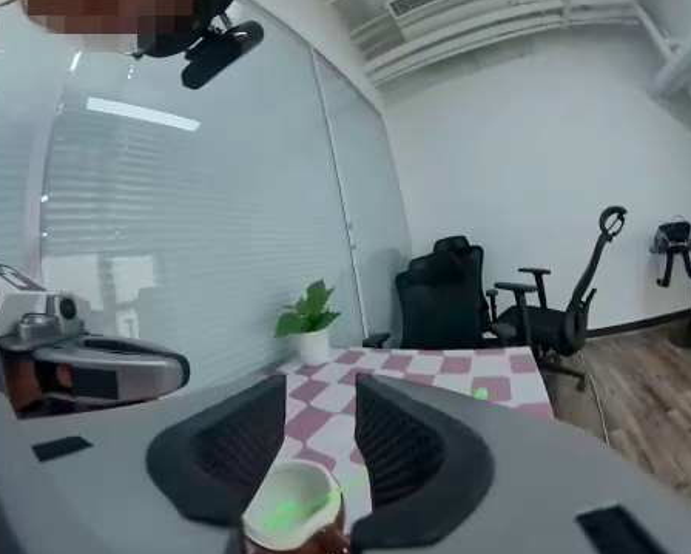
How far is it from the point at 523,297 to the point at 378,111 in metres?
1.925

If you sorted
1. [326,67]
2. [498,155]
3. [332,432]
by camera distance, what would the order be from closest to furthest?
[332,432], [326,67], [498,155]

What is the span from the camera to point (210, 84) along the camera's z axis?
1.730ft

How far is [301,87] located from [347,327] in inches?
46.91

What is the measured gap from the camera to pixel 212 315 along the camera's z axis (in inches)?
20.68

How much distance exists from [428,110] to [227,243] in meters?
2.410

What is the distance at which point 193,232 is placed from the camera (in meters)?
0.497

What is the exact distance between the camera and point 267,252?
2.281 feet

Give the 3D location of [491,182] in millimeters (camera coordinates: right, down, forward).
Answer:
(1317, -813, 1827)

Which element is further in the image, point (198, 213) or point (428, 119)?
point (428, 119)

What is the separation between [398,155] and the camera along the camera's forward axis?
2115mm

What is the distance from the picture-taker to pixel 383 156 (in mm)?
1759

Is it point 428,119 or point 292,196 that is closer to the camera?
point 292,196

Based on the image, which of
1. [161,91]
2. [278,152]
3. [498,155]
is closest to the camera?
[161,91]

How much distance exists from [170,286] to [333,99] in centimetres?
138.2

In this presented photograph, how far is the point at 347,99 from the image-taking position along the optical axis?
1356 millimetres

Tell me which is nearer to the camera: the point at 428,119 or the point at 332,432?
the point at 332,432

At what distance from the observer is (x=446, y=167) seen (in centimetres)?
199.7

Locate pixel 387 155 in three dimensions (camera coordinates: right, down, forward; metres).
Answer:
(0.386, -1.056, 1.872)

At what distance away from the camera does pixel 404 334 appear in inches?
53.51

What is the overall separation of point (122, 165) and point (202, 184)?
0.207 m

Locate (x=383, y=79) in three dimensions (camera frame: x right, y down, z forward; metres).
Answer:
(0.409, -1.899, 1.817)

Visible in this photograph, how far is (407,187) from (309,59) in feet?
4.703
